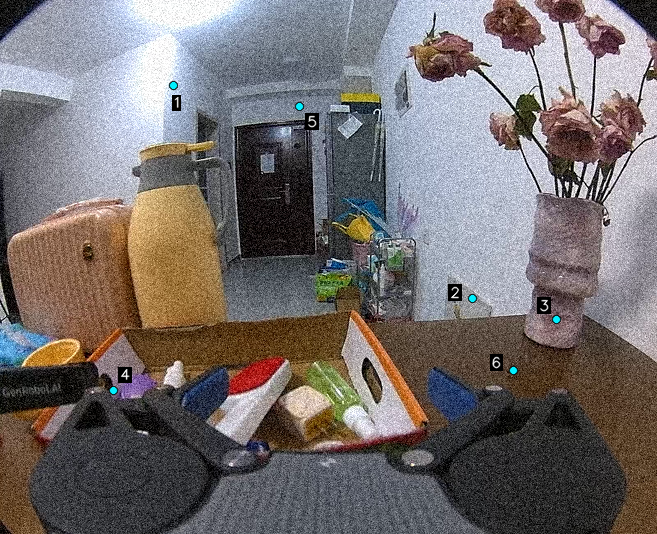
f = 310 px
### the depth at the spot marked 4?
289 mm

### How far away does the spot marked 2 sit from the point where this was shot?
1157 mm

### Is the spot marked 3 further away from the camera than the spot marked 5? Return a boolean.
false

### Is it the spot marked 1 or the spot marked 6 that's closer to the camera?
the spot marked 6

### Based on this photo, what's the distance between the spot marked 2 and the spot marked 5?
4101 mm

